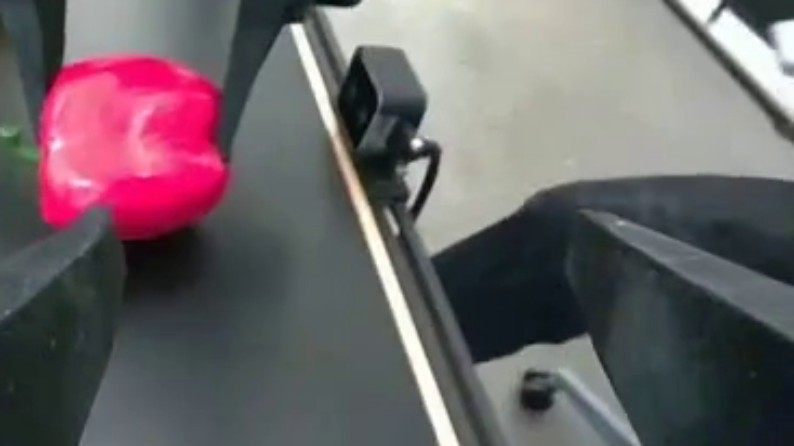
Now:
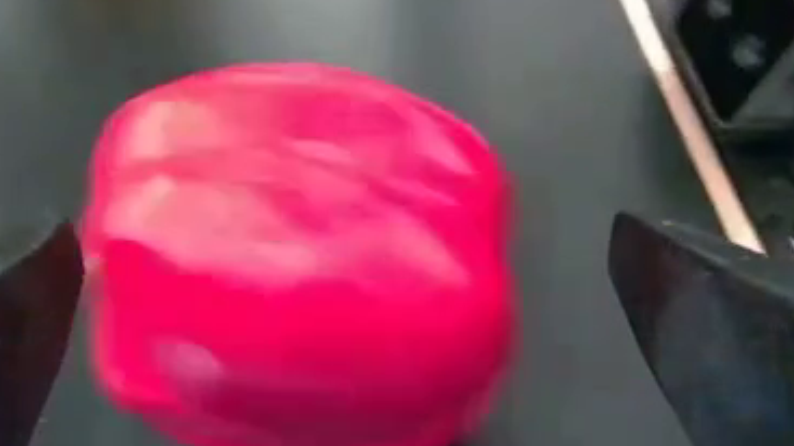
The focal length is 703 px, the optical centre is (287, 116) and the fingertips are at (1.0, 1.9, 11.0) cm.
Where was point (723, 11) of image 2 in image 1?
[353, 97]
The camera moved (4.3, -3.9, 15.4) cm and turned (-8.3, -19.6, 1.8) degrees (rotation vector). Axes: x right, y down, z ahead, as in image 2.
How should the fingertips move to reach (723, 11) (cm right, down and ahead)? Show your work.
In image 1: (353, 97)
Lens distortion: small
Corrected for the turn = (353, 97) rotated by (8.3, 19.6, -1.8) degrees = (615, -21)
Parallax in x = 615 - 723 = -108 px
Pixels from centre = 615 - 287 = 328 px
Depth = (focal length * move right - pixels from centre * move ahead) / parallax = (703 * 4.3 - 328 * 15.4) / (-108) = (3022.9 - 5051.2) / (-108) = -2028.3 / (-108) = 18.8 cm
Right of the camera = (x - centre x) * depth / focal length = (723 - 287) * 18.8 / 703 = 11.7 cm
Down from the camera = (y - centre y) * depth / focal length = (11 - 116) * 18.8 / 703 = -2.8 cm
From the fingertips = (right, down, depth) - fingertips = (11.7, -2.8, 18.8) - (1.0, 1.9, 11.0) = (10.7, -4.7, 7.8) cm
If I closed now, would that point be between the fingertips? no
